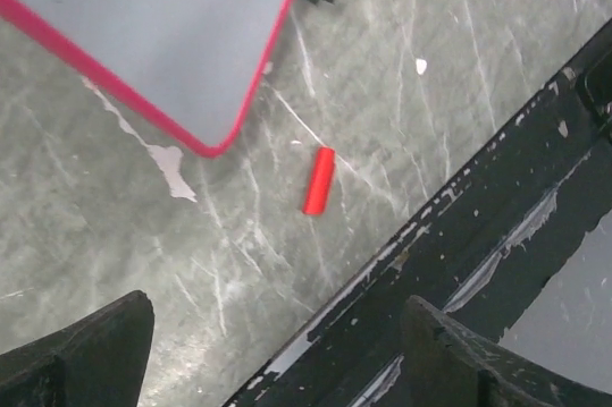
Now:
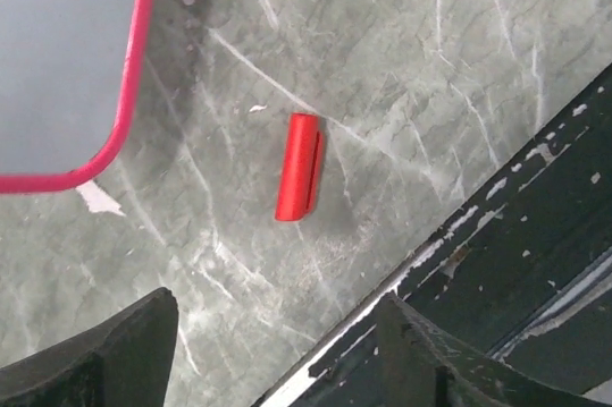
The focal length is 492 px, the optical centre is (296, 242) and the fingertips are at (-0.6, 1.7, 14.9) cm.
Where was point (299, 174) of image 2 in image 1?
[320, 185]
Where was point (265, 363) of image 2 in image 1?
[276, 329]
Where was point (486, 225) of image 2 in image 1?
[420, 235]
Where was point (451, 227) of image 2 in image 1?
[401, 235]
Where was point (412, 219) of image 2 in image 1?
[380, 227]
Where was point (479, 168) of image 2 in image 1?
[417, 198]
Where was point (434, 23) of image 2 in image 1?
[396, 111]
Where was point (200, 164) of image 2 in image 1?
[255, 173]
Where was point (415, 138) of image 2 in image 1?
[383, 175]
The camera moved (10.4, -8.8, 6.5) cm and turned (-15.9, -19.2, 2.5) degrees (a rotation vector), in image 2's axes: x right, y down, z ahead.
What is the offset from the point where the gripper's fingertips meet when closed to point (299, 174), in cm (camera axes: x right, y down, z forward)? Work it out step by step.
In image 1: (320, 185)
Lens distortion: small
Without the rotation = (320, 185) rotated by (15.9, 19.2, -2.5) degrees = (499, 21)
Shift in x = 499 - 299 = 200 px
Pixels from centre = 499 - 296 = 203 px
Depth = (focal length × move right - pixels from centre × move ahead) / shift = (492 × 10.4 - 203 × 6.5) / 200 = (5116.8 - 1319.5) / 200 = 3797.3 / 200 = 19.0 cm
Right of the camera = (x - centre x) × depth / focal length = (299 - 296) × 19.0 / 492 = 0.1 cm
Down from the camera = (y - centre y) × depth / focal length = (174 - 242) × 19.0 / 492 = -2.6 cm
From the fingertips = (right, down, depth) - fingertips = (0.1, -2.6, 19.0) - (-0.6, 1.7, 14.9) = (0.7, -4.3, 4.1) cm
Between the fingers? no
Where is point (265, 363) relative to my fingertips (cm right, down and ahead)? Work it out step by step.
In image 1: (276, 329)
Lens distortion: small
Without the rotation = (276, 329) rotated by (15.9, 19.2, -2.5) degrees = (447, 188)
Shift in x = 447 - 265 = 182 px
Pixels from centre = 447 - 296 = 151 px
Depth = (focal length × move right - pixels from centre × move ahead) / shift = (492 × 10.4 - 151 × 6.5) / 182 = (5116.8 - 981.5) / 182 = 4135.3 / 182 = 22.7 cm
Right of the camera = (x - centre x) × depth / focal length = (265 - 296) × 22.7 / 492 = -1.4 cm
Down from the camera = (y - centre y) × depth / focal length = (363 - 242) × 22.7 / 492 = 5.6 cm
From the fingertips = (right, down, depth) - fingertips = (-1.4, 5.6, 22.7) - (-0.6, 1.7, 14.9) = (-0.8, 3.9, 7.8) cm
Between the fingers? no
